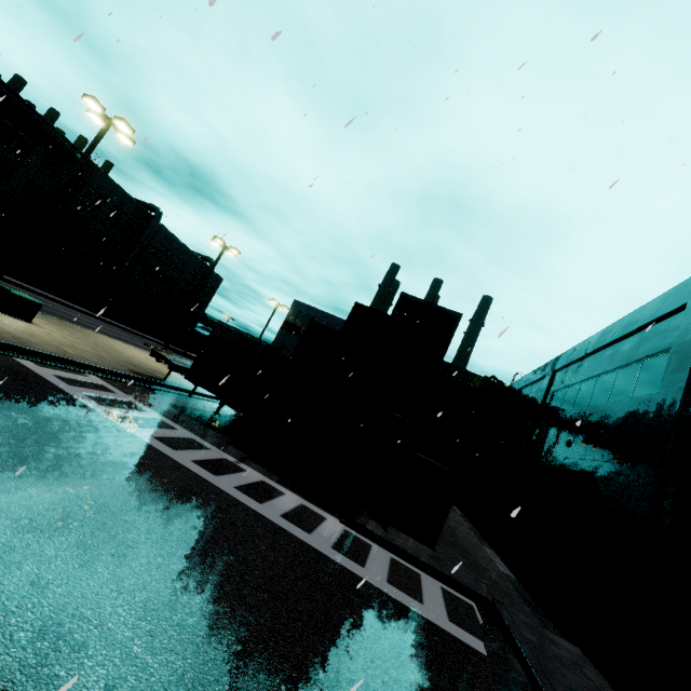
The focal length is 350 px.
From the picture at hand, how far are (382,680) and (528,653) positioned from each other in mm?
4133

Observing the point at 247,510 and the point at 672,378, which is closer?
the point at 247,510

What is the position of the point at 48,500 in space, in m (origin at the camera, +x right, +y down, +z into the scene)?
(-4.11, 2.14, 4.78)

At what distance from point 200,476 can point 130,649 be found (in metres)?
5.26

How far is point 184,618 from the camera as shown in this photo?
3928mm

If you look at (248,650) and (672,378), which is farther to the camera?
(672,378)

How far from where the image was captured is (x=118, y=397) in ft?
38.1

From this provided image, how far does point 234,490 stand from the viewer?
8500 millimetres

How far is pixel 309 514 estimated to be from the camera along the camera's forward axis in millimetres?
9438

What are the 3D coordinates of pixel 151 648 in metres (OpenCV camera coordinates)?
(-1.89, 2.96, 3.38)

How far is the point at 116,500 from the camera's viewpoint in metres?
5.58

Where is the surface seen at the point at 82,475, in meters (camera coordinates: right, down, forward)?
(-4.43, 2.19, 5.82)

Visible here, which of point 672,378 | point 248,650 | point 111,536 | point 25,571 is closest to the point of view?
point 25,571

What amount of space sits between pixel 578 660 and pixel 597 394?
31.3ft

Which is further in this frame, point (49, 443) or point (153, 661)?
point (49, 443)

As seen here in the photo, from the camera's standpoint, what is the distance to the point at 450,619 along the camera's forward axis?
287 inches

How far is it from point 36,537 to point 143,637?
1.83m

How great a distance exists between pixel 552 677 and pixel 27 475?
31.1 ft

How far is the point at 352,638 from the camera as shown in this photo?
16.5 feet

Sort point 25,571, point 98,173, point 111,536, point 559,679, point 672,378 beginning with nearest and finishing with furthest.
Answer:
point 25,571 → point 111,536 → point 559,679 → point 672,378 → point 98,173

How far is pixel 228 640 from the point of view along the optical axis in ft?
12.9

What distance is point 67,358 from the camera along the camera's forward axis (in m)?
12.3

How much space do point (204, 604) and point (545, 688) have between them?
5810 millimetres
